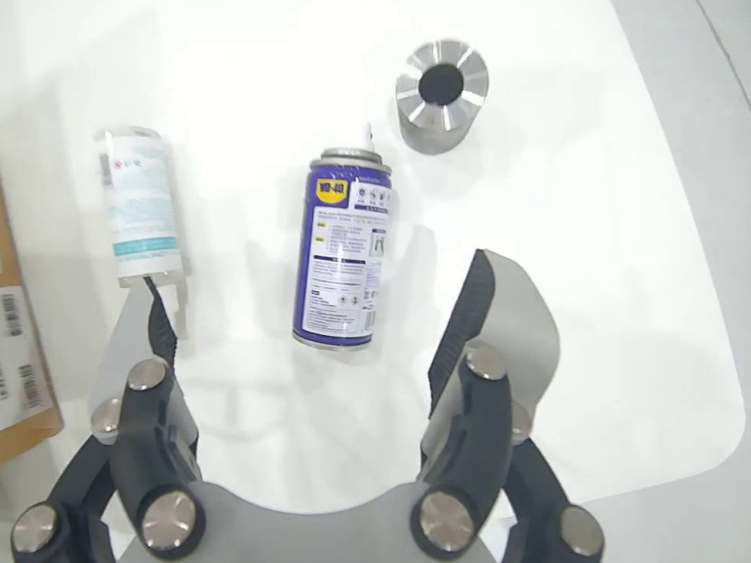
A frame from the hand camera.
For the blue spray can, the width is 4.4cm.
The longest visible dimension of the blue spray can is 10.3cm.
The estimated depth of the metal cylinder @ (440, 88) from the camera is 15.8cm.
